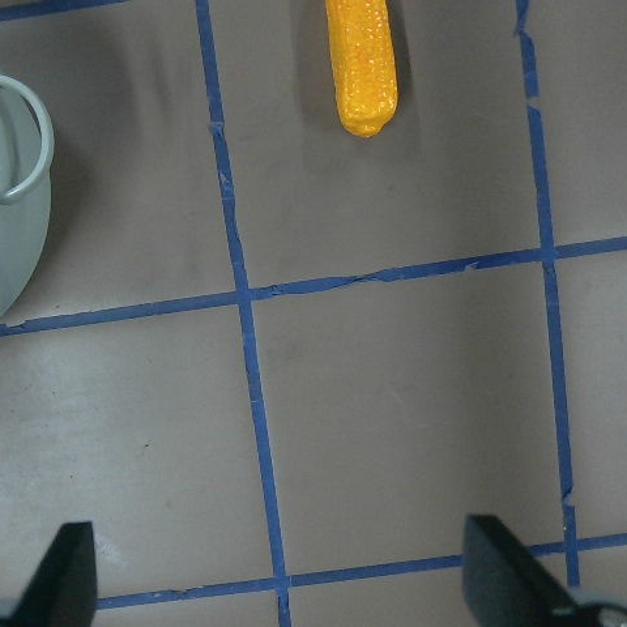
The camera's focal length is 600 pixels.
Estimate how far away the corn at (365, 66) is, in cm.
41.0
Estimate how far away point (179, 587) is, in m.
0.497
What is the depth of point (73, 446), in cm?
48.7
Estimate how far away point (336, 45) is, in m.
0.424
